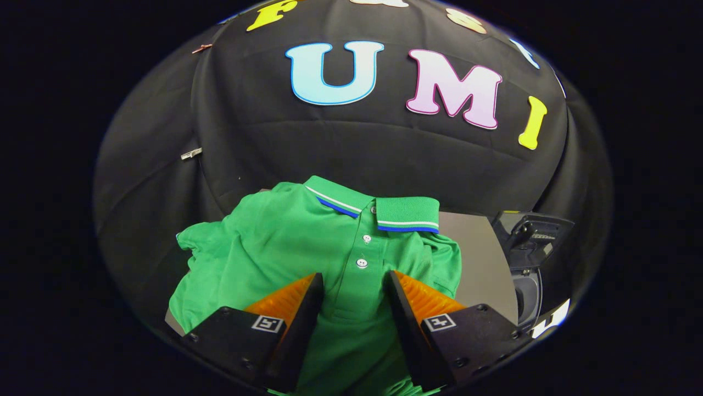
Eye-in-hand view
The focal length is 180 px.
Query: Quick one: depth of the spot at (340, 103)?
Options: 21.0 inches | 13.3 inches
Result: 21.0 inches
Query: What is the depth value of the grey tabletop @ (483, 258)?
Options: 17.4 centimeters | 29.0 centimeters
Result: 17.4 centimeters
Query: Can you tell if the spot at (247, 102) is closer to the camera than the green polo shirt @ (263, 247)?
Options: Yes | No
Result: No
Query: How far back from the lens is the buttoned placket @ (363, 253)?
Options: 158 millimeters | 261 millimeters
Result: 158 millimeters
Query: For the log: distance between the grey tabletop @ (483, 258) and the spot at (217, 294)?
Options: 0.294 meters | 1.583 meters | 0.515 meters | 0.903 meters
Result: 0.294 meters
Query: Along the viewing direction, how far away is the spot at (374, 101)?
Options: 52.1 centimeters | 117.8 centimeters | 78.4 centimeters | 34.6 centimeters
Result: 52.1 centimeters
